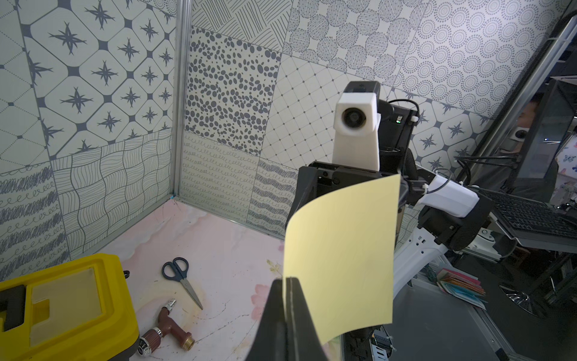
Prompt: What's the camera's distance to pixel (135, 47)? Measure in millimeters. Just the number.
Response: 546

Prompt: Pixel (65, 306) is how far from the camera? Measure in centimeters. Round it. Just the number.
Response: 30

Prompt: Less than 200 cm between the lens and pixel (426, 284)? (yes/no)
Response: Yes

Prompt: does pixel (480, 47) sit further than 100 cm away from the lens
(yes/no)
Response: No

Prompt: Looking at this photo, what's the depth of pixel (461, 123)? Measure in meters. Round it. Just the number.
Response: 0.63

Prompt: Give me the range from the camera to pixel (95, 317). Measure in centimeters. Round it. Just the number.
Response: 30

